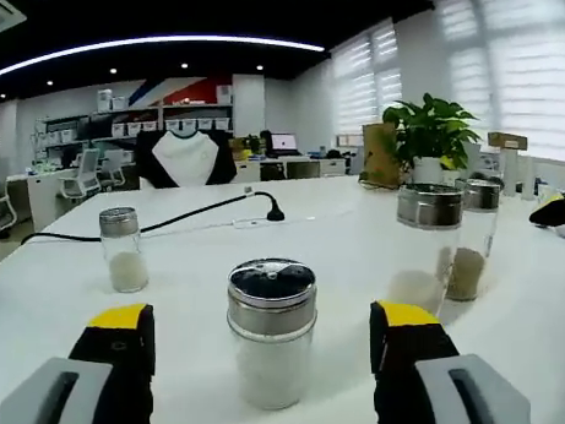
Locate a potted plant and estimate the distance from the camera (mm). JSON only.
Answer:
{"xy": [430, 129], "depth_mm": 735}

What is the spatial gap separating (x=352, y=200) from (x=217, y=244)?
1.511ft

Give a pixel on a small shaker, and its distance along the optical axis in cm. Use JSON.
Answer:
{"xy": [121, 249], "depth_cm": 22.8}

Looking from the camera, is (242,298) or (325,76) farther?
(325,76)

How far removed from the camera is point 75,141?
3729mm

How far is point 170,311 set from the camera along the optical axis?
217 millimetres

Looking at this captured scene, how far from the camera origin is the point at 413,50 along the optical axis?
225.8cm

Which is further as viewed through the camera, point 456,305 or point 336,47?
point 336,47

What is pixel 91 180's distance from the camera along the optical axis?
2.442 meters

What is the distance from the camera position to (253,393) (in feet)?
0.403

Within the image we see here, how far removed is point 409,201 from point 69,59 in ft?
18.248

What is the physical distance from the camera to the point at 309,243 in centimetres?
40.6

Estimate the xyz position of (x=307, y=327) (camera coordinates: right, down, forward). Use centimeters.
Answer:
(1.2, 5.6, 11.5)

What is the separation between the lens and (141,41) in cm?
257.9

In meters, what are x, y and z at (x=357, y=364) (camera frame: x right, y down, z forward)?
(0.056, 0.112, 0.160)

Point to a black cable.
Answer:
(183,218)

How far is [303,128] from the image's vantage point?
5116mm

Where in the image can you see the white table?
(48, 306)

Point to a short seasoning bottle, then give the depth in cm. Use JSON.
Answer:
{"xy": [272, 333], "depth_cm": 10.8}

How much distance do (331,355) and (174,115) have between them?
518.6 centimetres

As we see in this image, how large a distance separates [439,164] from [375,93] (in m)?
2.791

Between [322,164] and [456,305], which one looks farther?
[322,164]
